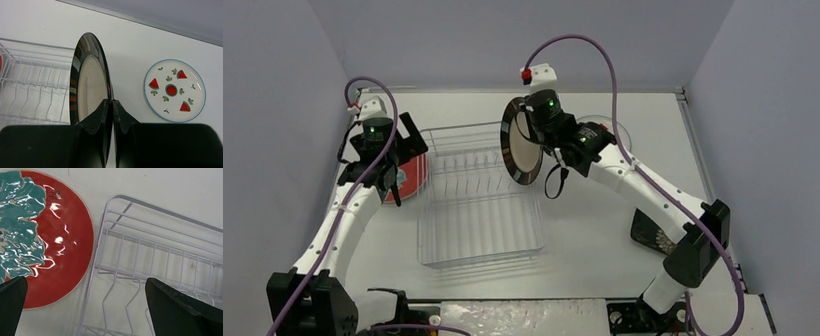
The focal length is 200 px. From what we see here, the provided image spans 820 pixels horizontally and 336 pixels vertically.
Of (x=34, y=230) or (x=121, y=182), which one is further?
(x=121, y=182)

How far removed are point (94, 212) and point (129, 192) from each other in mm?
79

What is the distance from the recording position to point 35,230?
31.2cm

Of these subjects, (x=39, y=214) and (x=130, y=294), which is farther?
(x=130, y=294)

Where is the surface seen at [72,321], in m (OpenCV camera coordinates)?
(-0.062, 0.110, 0.316)

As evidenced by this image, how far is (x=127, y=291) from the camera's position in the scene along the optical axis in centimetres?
35.3

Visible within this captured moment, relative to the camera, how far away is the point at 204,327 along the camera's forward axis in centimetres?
7.5

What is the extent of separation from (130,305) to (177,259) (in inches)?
4.99

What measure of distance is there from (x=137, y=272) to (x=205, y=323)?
29.1 cm

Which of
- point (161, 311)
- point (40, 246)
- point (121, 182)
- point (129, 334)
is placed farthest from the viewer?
point (121, 182)

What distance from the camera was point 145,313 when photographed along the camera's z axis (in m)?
0.354

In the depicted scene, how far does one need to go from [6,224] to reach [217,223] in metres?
0.403

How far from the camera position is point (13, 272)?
292 millimetres

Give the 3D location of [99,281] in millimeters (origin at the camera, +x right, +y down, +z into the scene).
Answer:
(-20, 49, 340)

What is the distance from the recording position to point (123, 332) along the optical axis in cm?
33.9

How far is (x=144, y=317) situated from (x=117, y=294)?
6.4 centimetres

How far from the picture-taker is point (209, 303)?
401mm

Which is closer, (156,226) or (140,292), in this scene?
(140,292)

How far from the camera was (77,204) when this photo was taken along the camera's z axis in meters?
0.324

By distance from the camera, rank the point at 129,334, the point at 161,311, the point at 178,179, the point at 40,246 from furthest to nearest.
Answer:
the point at 178,179
the point at 129,334
the point at 40,246
the point at 161,311

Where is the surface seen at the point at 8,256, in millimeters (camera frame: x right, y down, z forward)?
(-156, 7, 293)

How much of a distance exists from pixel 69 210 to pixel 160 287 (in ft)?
0.783

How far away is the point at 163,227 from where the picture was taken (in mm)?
392
